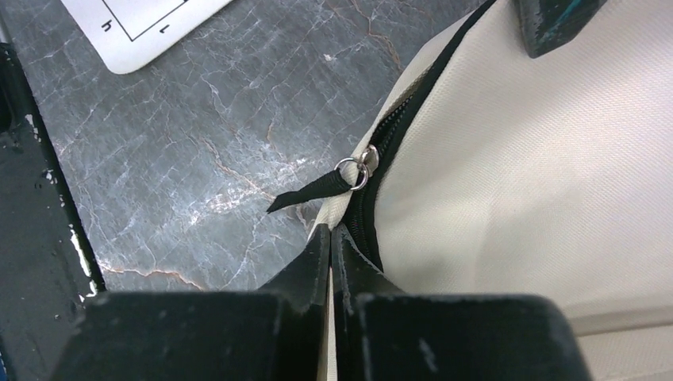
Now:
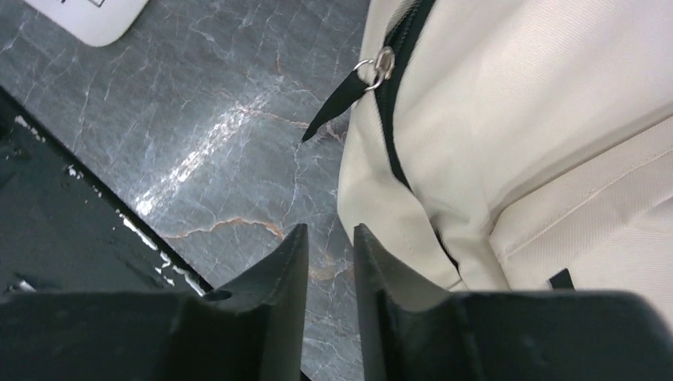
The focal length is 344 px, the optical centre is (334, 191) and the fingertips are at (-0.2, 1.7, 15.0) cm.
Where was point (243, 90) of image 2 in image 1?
[227, 146]
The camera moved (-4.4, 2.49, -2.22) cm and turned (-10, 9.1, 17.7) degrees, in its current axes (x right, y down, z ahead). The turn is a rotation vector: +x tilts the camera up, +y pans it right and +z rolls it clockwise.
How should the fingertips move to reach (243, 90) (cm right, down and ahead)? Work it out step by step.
Same point in image 1: (227, 146)
Lens distortion: small
Corrected for the turn = (227, 146) rotated by (10, -9.1, -17.7) degrees = (140, 126)
Parallax in x = 140 - 243 = -103 px
Pixels from centre = 140 - 334 = -194 px
Depth = (focal length * move right - pixels from centre * move ahead) / parallax = (344 * (-4.4) - (-194) * (-2.22)) / (-103) = (-1513.6 - 430.68) / (-103) = -1944.28 / (-103) = 18.9 cm
Right of the camera = (x - centre x) * depth / focal length = (243 - 334) * 18.9 / 344 = -5.0 cm
Down from the camera = (y - centre y) * depth / focal length = (90 - 191) * 18.9 / 344 = -5.5 cm
From the fingertips = (right, down, depth) - fingertips = (-5.0, -5.5, 18.9) - (-0.2, 1.7, 15.0) = (-4.8, -7.2, 3.9) cm
Would the fingertips close on that exact spot? no
